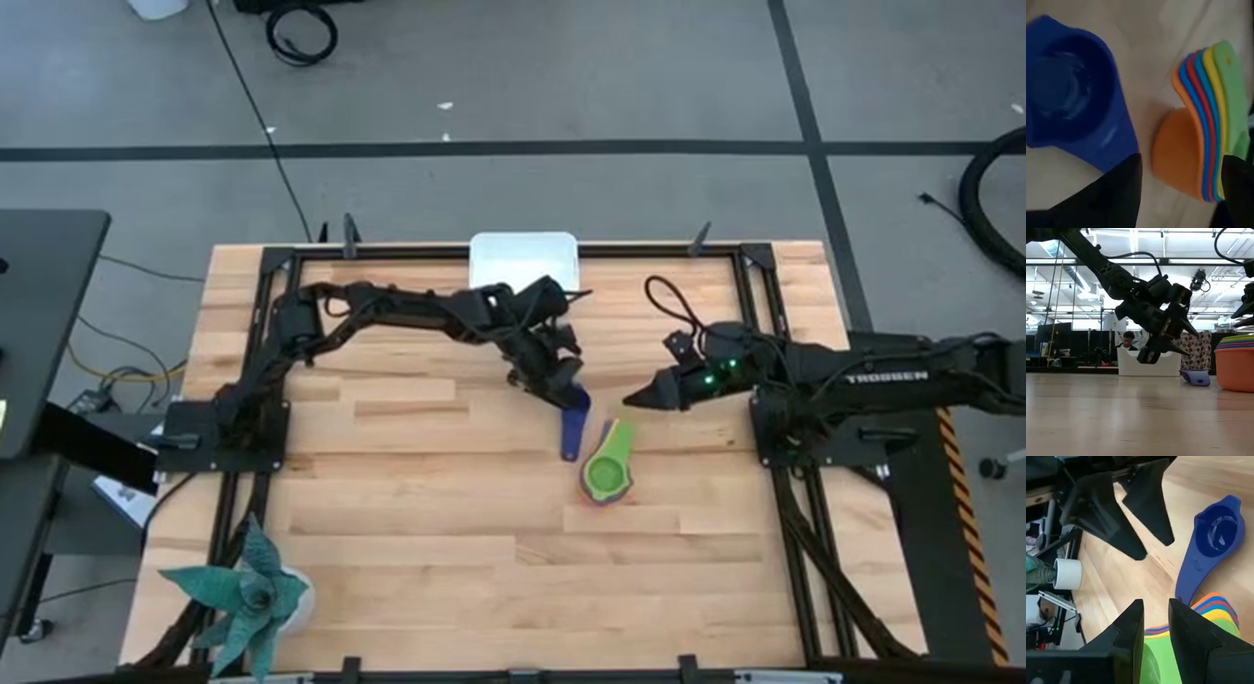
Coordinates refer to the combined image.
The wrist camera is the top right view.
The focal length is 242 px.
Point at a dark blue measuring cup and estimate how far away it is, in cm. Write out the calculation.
Position in the image: (1068, 98)
Edge pixels: (1045, 15), (1087, 162)
Size in the image = √((1087 - 1045)² + (162 - 15)²) = 153 px
True size ≈ 7.2 cm
Distance from the camera = focal length × true size / size in the image = 242 × 7.2 / 153 = 11.4 cm
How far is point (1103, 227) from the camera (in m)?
0.053
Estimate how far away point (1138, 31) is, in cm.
16.9
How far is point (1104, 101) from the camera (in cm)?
13.3
